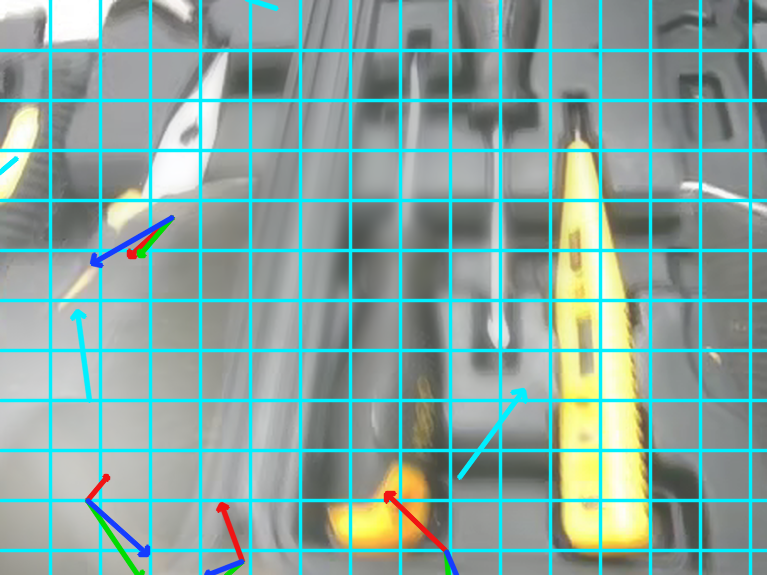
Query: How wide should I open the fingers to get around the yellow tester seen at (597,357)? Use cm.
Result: 1.8 centimetres
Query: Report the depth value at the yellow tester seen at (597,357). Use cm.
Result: 15.5 centimetres
